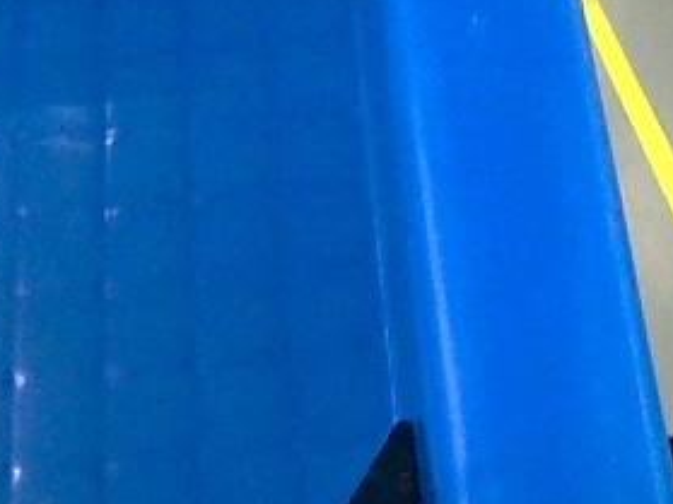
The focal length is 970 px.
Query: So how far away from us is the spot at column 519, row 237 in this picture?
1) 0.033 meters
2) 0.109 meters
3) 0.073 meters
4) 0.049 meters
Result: 3
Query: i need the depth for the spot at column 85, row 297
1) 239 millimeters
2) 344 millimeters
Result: 1
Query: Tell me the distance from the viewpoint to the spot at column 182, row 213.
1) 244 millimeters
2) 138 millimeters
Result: 1
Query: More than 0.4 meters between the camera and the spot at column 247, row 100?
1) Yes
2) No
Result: 2
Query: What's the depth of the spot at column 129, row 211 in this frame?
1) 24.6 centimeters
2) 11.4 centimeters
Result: 1
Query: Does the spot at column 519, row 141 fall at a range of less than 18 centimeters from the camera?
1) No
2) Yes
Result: 2
